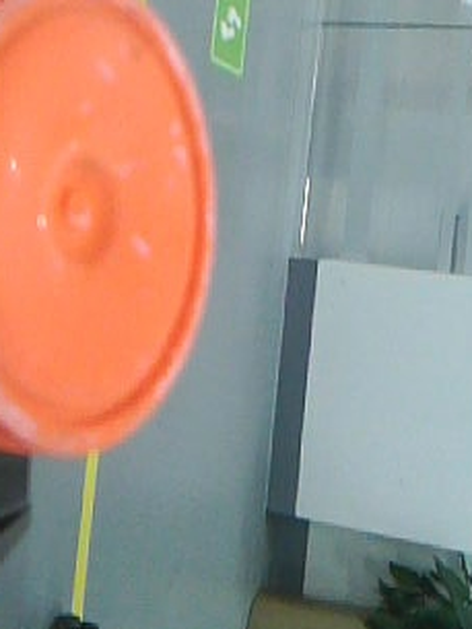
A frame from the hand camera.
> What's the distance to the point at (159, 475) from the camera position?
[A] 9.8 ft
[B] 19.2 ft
A
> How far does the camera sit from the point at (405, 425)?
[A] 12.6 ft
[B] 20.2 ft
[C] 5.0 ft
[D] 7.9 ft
A
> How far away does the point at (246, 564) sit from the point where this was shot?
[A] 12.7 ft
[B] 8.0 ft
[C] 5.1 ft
A
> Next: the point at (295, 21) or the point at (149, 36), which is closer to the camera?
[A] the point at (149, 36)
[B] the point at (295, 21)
A
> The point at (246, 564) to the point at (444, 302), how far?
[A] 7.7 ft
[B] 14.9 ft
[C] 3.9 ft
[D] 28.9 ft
C
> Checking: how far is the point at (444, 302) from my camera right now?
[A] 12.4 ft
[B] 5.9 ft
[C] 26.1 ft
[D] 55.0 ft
A
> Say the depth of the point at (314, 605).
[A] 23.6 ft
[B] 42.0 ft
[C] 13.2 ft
C
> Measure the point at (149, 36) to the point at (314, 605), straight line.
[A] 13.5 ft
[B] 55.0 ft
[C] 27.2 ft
A
